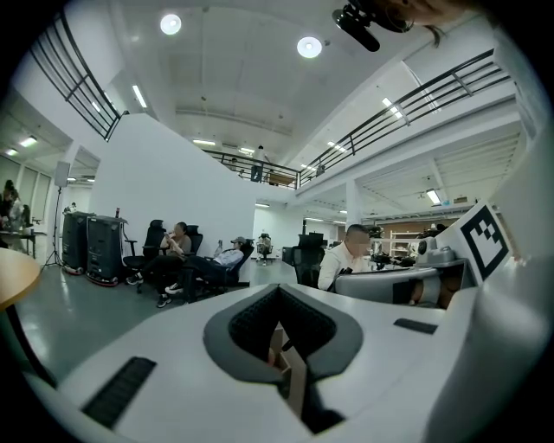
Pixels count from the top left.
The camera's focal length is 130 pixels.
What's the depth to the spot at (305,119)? 4.56m
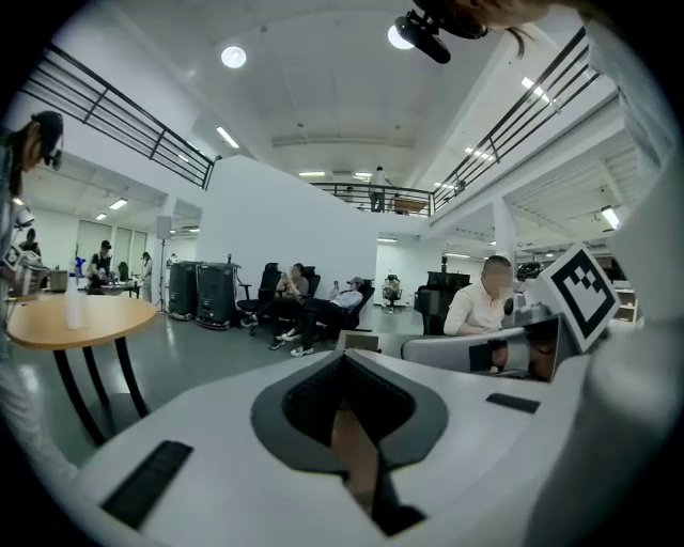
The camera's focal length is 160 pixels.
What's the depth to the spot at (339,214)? 2.85m
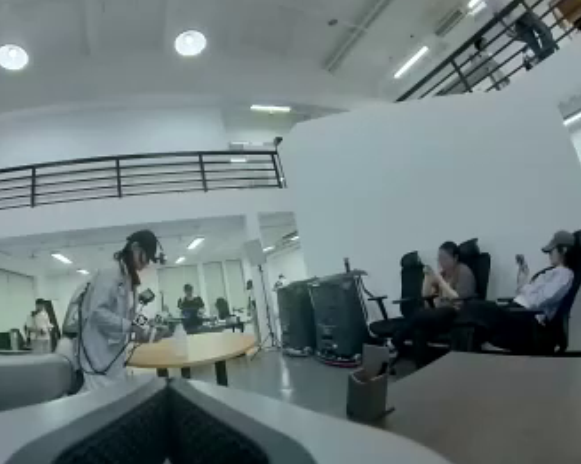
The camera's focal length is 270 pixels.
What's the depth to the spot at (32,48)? 3.12m
